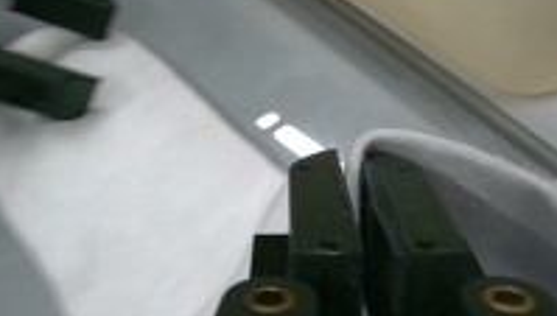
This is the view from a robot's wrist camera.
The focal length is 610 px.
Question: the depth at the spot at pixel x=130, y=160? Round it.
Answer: 9 inches

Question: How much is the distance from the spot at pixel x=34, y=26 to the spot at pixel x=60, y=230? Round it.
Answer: 5 inches

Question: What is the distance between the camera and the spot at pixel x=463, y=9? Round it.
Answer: 7 inches

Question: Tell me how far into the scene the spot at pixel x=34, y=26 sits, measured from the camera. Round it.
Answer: 11 inches

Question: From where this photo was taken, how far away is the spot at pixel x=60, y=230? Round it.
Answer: 9 inches

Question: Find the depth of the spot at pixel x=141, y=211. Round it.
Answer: 8 inches

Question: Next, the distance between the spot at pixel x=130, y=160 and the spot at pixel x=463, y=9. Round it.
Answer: 5 inches

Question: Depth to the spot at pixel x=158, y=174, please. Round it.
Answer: 9 inches

